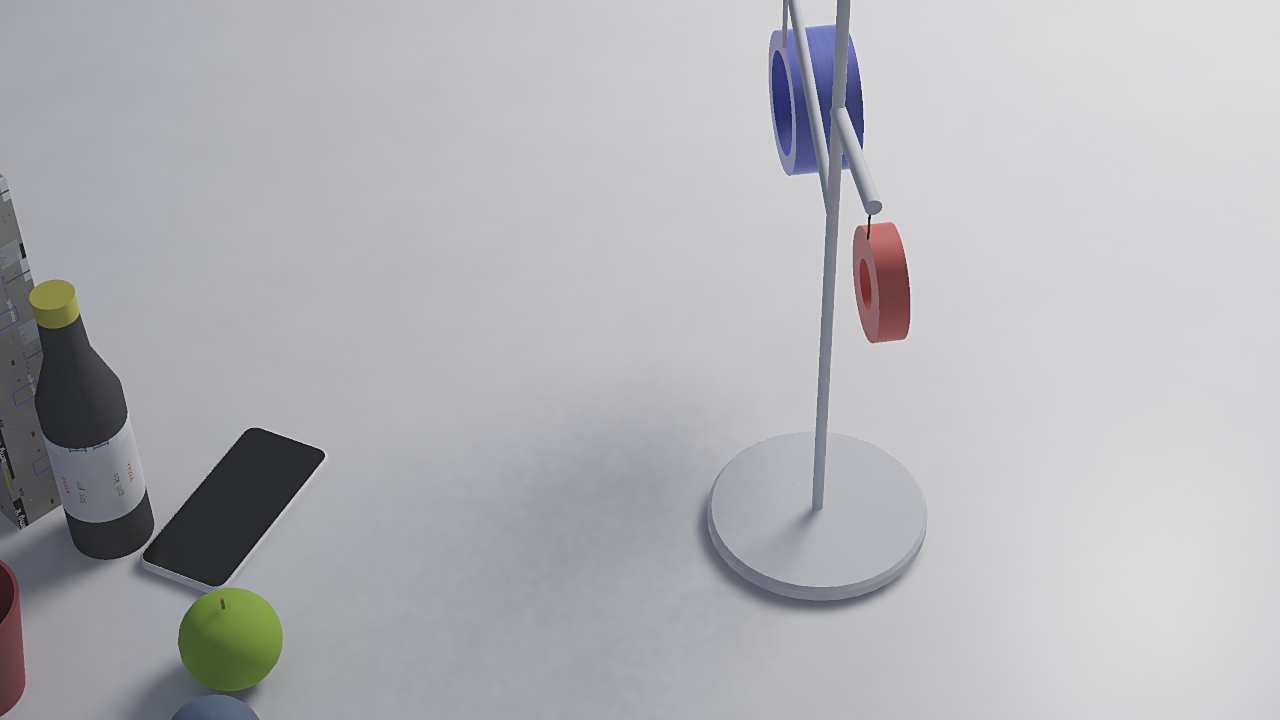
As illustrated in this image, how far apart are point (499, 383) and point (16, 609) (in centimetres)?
43.2

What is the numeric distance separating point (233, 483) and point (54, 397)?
0.185 m

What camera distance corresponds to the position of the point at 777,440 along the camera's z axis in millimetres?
1721

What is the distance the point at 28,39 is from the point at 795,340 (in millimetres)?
808

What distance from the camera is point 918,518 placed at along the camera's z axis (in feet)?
5.453

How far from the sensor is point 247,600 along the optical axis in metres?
1.554

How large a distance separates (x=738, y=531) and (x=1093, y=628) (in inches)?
10.17

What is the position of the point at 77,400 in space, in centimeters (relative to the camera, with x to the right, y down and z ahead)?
(-38.2, 2.7, 156.4)

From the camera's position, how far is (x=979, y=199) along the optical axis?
76.48 inches

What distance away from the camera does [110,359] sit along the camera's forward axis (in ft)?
5.967

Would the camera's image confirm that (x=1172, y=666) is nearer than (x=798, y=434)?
Yes

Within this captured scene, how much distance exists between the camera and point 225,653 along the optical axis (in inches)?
60.37

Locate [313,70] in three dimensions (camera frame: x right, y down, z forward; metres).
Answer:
(-0.297, -0.263, 2.091)

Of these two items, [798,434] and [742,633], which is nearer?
[742,633]

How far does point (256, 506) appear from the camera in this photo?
5.544 ft

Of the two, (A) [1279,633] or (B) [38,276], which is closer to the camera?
(A) [1279,633]

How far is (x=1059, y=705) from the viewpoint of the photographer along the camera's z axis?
1555 mm
